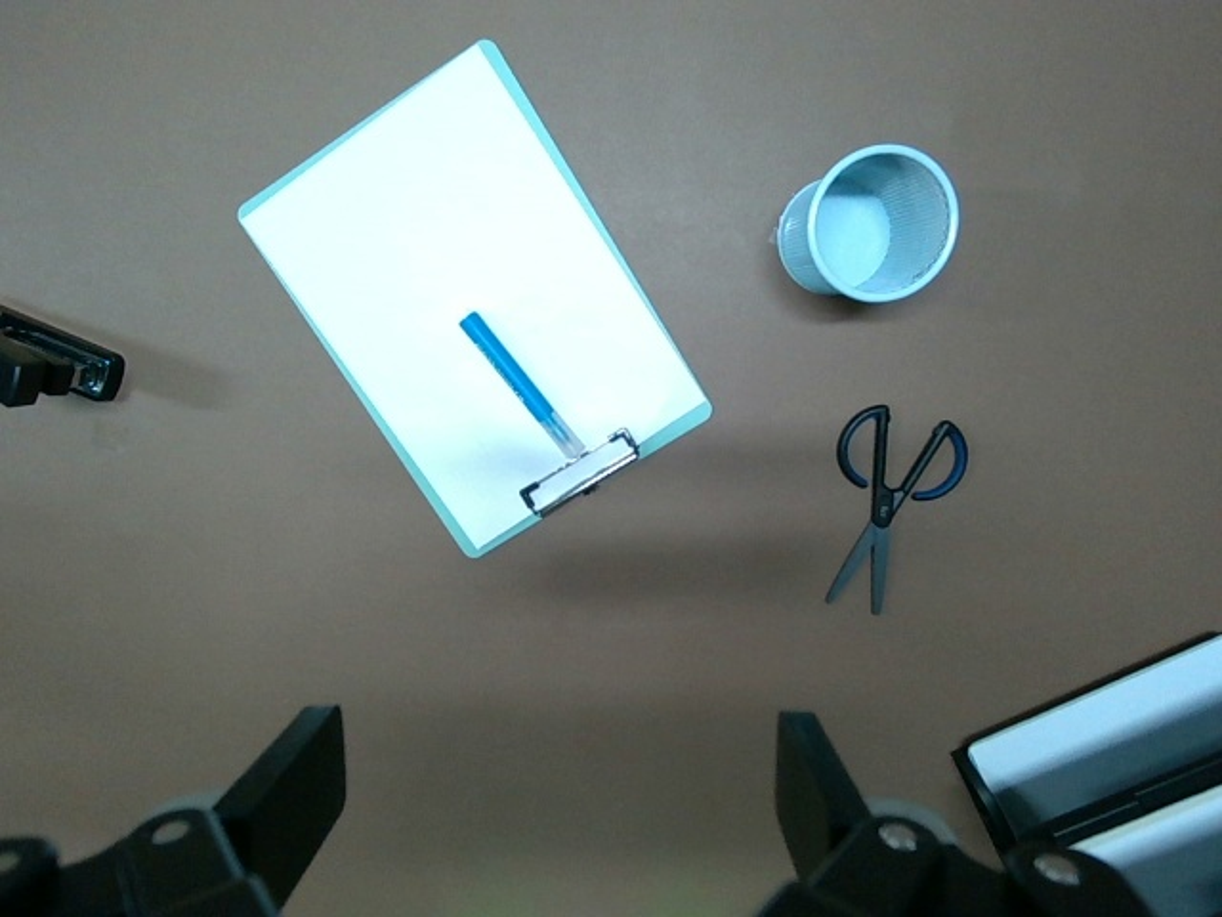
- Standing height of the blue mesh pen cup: 4 inches
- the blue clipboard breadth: 9 inches
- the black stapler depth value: 19 inches
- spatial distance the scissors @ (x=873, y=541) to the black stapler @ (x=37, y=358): 24 inches
